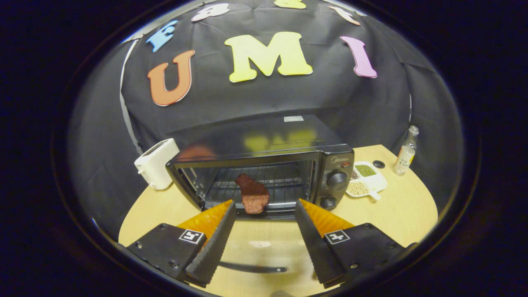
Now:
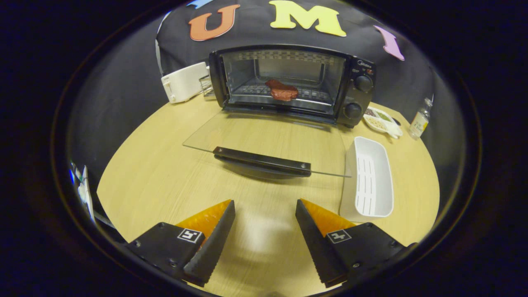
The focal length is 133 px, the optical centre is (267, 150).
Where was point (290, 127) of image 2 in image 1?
[269, 228]
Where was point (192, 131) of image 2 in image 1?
hidden
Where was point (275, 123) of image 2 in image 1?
[255, 226]
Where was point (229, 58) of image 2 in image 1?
[188, 165]
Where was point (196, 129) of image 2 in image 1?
hidden
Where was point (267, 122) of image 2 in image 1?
[247, 225]
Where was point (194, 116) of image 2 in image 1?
[179, 213]
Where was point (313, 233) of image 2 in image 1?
on the gripper
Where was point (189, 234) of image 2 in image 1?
on the gripper
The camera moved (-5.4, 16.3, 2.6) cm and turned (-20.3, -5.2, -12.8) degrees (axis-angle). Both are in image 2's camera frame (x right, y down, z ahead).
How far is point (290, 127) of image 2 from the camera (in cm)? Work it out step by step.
Match in image 1: (269, 228)
Lens distortion: too large to triangulate
Estimated depth ≈ 28.8 cm
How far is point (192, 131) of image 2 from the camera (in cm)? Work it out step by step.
Match in image 1: hidden, so can't triangulate
Estimated depth ≈ 29.5 cm
